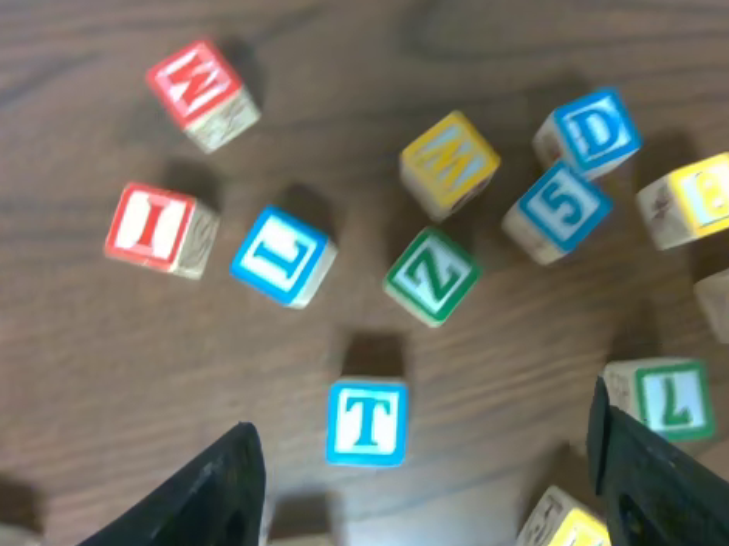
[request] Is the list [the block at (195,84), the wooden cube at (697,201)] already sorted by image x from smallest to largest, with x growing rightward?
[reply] yes
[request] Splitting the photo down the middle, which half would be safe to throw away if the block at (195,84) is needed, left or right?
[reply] right
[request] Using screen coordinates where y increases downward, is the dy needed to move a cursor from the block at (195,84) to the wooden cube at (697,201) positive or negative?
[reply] positive
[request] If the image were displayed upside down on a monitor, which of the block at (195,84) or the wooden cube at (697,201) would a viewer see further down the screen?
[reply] the block
